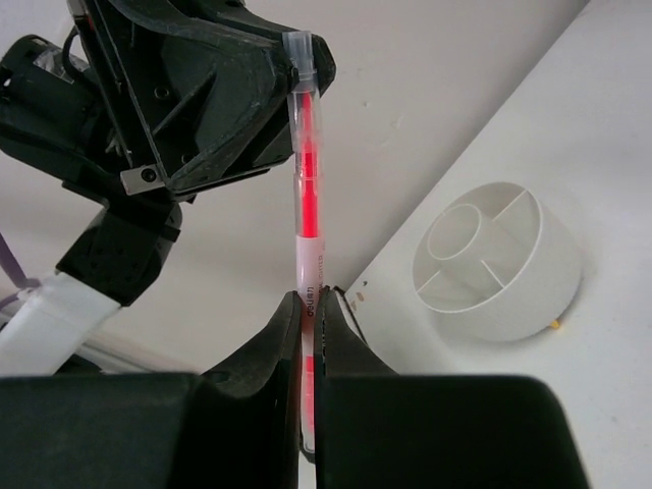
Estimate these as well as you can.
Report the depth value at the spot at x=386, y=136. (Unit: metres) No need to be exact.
0.65 metres
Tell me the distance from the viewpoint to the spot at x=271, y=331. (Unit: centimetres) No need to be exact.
10 centimetres
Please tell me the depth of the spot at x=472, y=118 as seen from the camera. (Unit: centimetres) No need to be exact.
66 centimetres
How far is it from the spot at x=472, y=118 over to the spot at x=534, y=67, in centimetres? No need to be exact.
11 centimetres
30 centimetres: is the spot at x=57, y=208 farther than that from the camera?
Yes
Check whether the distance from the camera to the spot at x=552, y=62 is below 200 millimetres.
No
